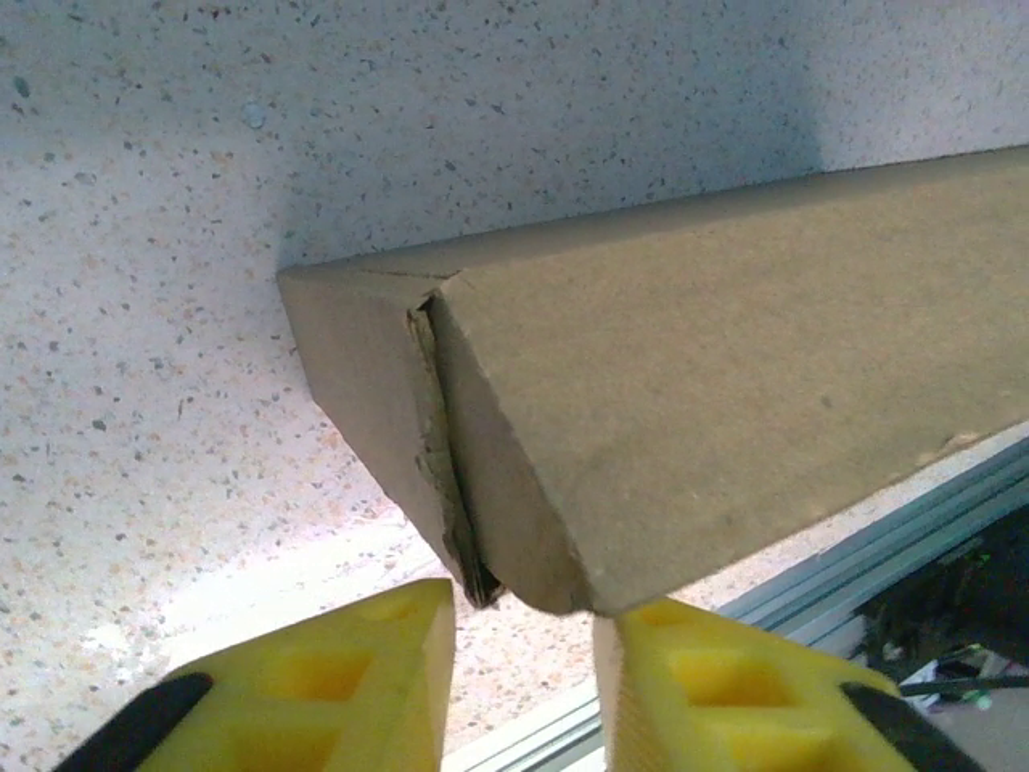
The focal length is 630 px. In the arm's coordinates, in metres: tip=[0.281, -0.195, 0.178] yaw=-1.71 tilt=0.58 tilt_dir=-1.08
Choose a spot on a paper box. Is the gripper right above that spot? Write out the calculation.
Paper box: at (722, 386)
Spot straight below the gripper: (500, 593)
Offset right in the image ≈ 0.023 m
Offset up in the image ≈ 0.035 m
Image right, in the arm's axes = (cos(yaw), sin(yaw)) = (cos(-1.71), sin(-1.71)) = (-0.139, -0.990)
Image up, in the arm's axes = (-sin(yaw), cos(yaw)) = (0.990, -0.139)
Move = offset right × image right + offset up × image up = 0.023 × (-0.139, -0.990) + 0.035 × (0.990, -0.139) = (0.031, -0.028) m
Target = tip + move = (0.281, -0.195) + (0.031, -0.028) = (0.312, -0.223) m
Distance to move = √(0.031² + (-0.028)²) = 0.042 m
Lined up (within 0.02 m)? 0.042 ≥ 0.02, so no
